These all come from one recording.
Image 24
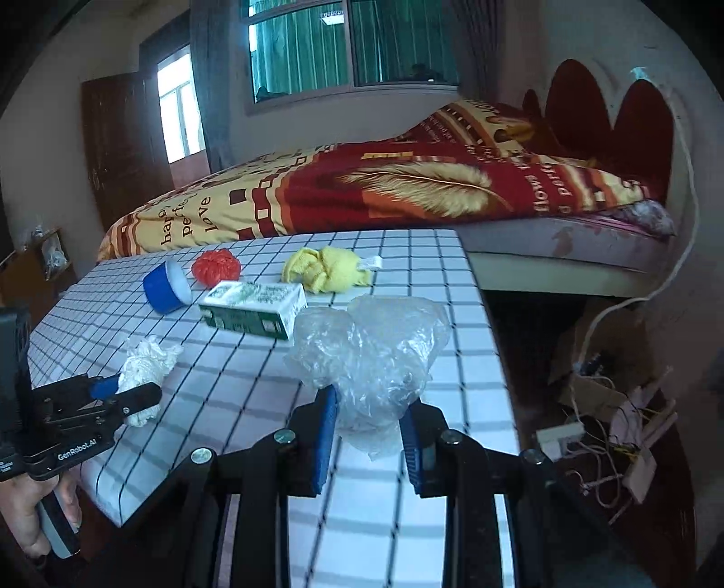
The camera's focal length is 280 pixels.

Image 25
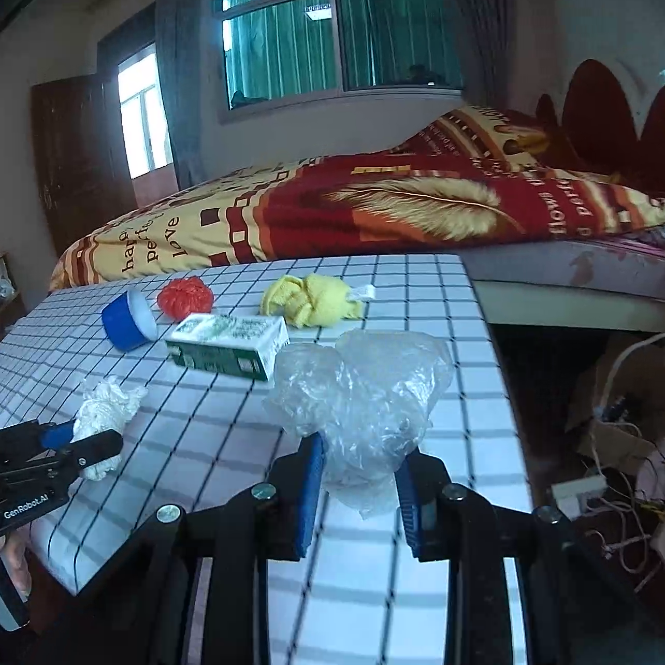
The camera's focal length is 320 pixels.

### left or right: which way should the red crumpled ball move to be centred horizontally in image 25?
Right.

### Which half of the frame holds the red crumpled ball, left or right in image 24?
Left.

